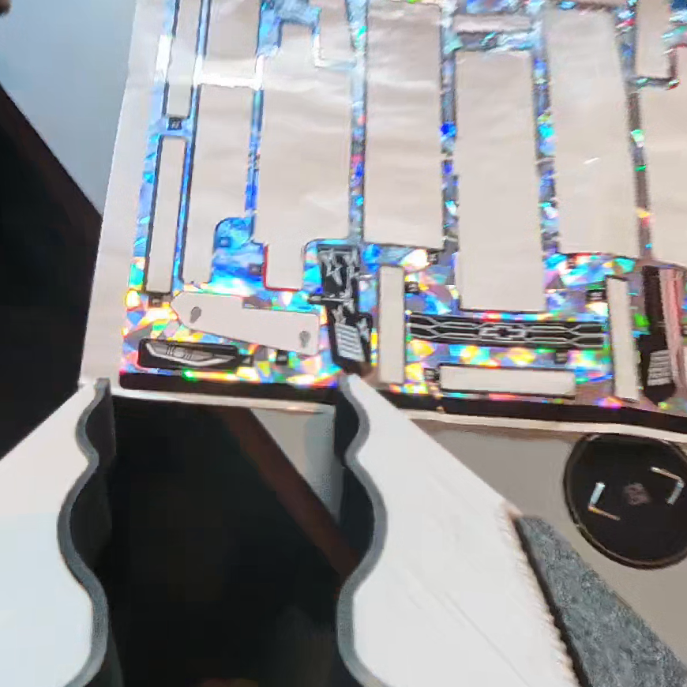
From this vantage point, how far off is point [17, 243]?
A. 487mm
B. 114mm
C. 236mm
C. 236mm
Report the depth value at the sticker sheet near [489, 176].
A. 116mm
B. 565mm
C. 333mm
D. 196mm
D. 196mm
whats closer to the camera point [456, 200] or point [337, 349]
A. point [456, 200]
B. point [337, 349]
B. point [337, 349]
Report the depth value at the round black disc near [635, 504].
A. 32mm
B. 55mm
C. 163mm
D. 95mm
C. 163mm
